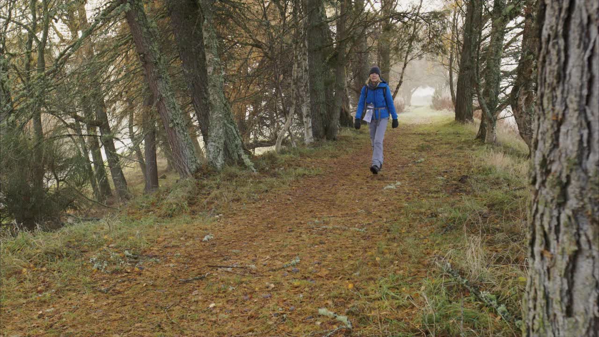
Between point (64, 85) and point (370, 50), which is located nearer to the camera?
point (64, 85)

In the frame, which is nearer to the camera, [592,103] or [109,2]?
[592,103]

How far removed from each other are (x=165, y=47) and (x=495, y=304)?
8.41 metres

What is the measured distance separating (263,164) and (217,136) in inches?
54.1

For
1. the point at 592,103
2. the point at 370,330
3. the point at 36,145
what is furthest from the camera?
the point at 36,145

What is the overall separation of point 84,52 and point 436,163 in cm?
923

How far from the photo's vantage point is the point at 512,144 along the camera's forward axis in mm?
8945

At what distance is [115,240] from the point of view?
4363mm

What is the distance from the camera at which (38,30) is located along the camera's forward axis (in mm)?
8594

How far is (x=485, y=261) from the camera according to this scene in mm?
3109

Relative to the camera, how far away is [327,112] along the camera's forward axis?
11.3 metres

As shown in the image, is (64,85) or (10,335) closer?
(10,335)

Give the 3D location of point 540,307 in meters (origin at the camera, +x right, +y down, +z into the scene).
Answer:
(1.15, 0.66, 1.70)

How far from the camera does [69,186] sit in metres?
6.93

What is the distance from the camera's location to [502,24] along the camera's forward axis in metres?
6.51

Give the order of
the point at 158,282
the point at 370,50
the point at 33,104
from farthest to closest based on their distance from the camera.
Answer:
the point at 370,50 → the point at 33,104 → the point at 158,282

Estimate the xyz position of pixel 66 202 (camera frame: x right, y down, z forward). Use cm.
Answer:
(-448, 65, 688)

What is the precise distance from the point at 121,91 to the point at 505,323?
8.92m

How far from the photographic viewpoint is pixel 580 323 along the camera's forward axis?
1.53m

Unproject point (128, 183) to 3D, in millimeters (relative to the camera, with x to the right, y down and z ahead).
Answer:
(-8148, 704, 17078)

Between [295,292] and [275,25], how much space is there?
25.0 ft

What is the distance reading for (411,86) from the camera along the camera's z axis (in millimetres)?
59906

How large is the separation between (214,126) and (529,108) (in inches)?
219
